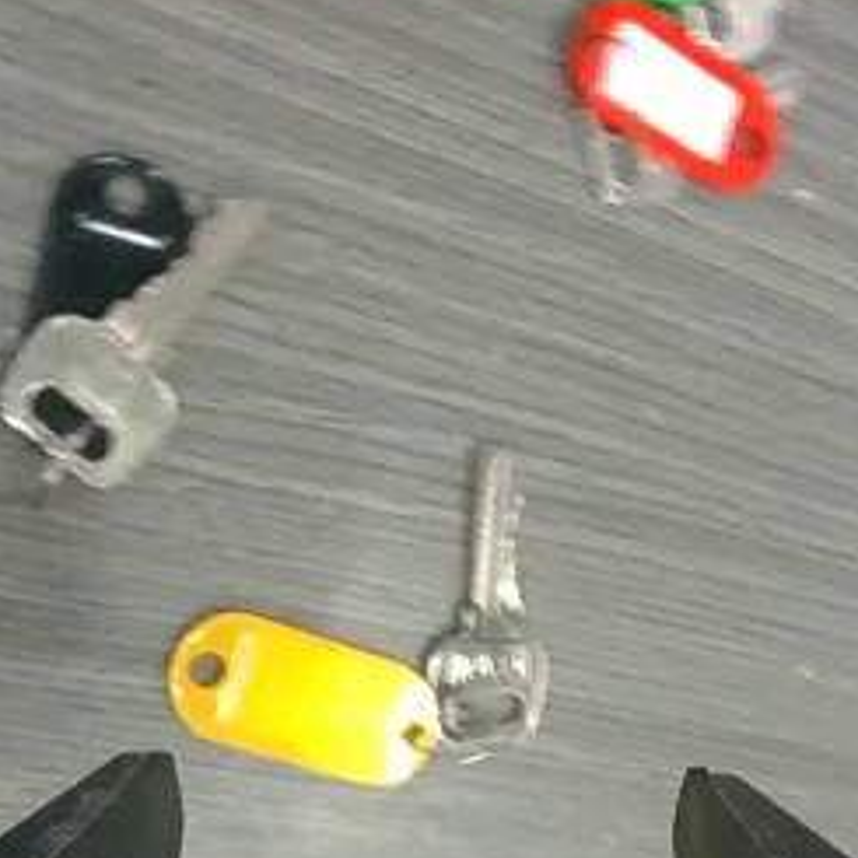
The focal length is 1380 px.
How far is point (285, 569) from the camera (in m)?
0.23
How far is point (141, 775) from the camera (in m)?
0.14
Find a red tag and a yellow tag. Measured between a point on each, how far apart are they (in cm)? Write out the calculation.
Red tag: at (656, 85), depth ≈ 25.0 cm
Yellow tag: at (267, 688), depth ≈ 22.8 cm
Gap in the image plane ≈ 12.9 cm
Depth gap = 25.0 - 22.8 = 2.2 cm
Straight-line distance = √(gap in the image plane² + depth gap²) = √(12.9² + 2.2²) = 13.1 cm
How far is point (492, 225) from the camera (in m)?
0.24
